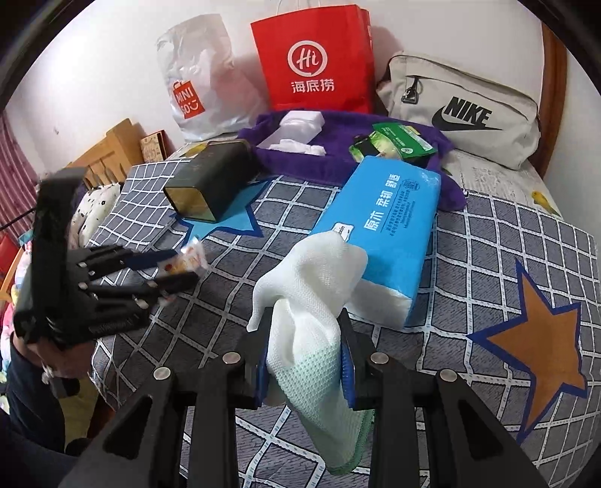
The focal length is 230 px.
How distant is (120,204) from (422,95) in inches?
25.58

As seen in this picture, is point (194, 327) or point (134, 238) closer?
point (194, 327)

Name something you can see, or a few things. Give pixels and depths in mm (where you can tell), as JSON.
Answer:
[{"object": "white mesh cloth", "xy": [312, 300]}, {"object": "white tissue packet", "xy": [297, 131], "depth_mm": 360}, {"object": "sachet", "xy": [190, 259], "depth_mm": 211}]

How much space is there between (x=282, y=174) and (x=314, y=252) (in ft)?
0.802

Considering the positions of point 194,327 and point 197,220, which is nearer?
point 194,327

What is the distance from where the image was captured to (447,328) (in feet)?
0.505

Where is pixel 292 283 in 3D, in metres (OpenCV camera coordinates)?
(-0.006, 0.013, 0.103)

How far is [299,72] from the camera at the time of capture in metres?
0.367

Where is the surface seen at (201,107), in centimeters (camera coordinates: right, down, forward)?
(-23.5, -33.4, 40.4)

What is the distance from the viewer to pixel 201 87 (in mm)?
361

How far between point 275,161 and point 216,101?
0.880 feet

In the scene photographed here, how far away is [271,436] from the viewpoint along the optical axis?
124 millimetres

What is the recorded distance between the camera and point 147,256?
0.192 metres

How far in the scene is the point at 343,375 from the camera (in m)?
0.078

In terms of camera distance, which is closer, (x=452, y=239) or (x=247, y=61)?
(x=452, y=239)

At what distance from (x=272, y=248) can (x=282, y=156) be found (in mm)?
141

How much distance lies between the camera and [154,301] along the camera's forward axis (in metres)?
0.146

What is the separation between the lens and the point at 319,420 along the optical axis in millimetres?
80
